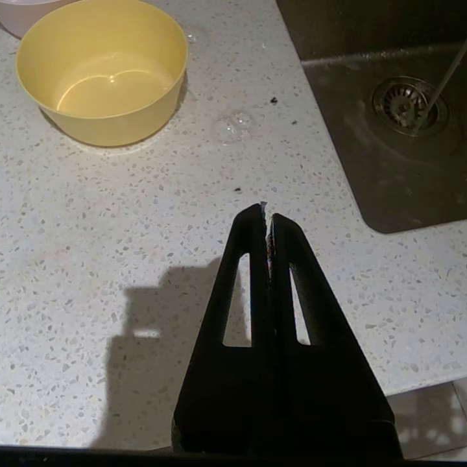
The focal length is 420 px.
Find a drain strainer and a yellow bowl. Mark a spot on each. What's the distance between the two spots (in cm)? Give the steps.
Drain strainer: at (404, 93), depth ≈ 65.8 cm
Yellow bowl: at (101, 56), depth ≈ 36.4 cm
Gap in the image plane ≈ 39.3 cm
Depth gap = 65.8 − 36.4 = 29.4 cm
Straight-line distance = √(gap in the image plane² + depth gap²) = √(39.3² + 29.4²) = 49.1 cm
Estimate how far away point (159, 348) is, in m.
0.258
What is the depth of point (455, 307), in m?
0.282
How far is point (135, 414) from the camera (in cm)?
24.1
